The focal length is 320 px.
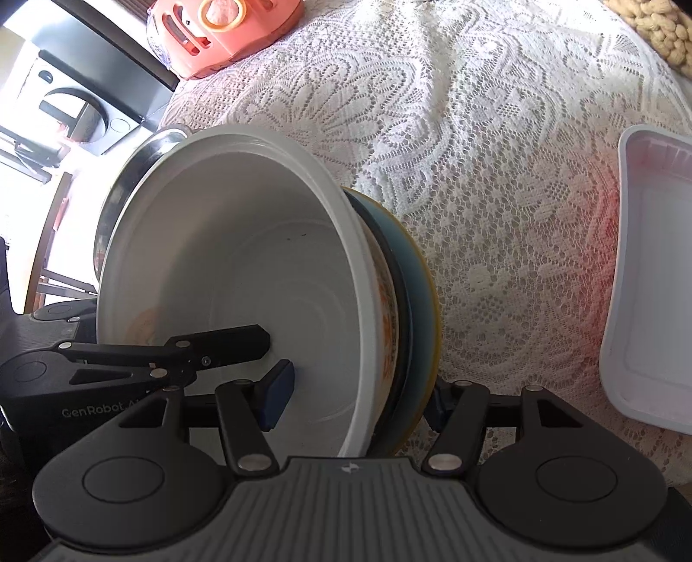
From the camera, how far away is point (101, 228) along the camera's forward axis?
27.0 centimetres

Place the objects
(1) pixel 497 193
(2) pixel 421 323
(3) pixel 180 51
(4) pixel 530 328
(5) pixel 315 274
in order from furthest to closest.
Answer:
(3) pixel 180 51 → (1) pixel 497 193 → (4) pixel 530 328 → (5) pixel 315 274 → (2) pixel 421 323

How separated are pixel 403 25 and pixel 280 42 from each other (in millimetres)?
166

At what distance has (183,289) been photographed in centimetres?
13.6

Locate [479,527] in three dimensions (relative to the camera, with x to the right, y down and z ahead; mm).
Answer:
(20, 36, 37)

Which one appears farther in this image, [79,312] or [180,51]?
[180,51]

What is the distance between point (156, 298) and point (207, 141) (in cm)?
7.7

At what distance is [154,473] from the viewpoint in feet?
0.149

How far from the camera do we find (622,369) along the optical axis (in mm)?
131

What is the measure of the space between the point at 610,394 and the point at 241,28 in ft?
1.607

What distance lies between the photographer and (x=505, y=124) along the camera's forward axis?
18.9cm

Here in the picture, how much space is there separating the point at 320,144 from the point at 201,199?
0.510 ft

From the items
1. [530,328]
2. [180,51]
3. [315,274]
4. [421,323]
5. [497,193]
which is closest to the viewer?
[421,323]

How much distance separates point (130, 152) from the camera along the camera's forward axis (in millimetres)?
1293

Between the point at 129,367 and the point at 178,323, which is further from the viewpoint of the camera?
the point at 178,323

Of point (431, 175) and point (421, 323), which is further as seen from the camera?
point (431, 175)

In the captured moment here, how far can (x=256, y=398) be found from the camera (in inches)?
3.66

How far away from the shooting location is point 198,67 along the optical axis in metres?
0.327

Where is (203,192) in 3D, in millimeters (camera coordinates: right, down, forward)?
(-57, -39, 113)

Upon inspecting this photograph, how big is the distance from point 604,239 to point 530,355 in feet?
0.287

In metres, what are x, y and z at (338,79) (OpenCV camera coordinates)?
(-0.011, -0.198, 0.256)

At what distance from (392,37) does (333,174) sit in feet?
0.580

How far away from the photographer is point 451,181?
0.642 feet
